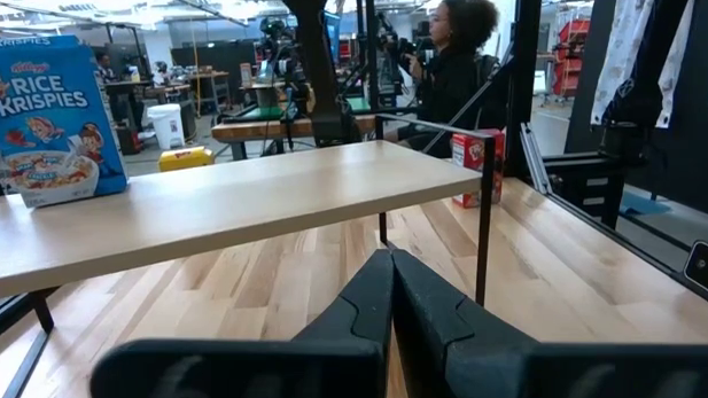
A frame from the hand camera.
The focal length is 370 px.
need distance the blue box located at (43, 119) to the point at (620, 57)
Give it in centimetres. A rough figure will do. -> 325
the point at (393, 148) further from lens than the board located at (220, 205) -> Yep.
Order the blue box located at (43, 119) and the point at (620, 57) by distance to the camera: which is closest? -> blue box located at (43, 119)
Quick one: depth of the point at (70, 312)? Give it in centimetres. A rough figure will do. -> 42
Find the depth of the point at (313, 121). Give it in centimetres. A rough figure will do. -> 70
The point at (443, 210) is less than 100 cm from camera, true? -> Yep.
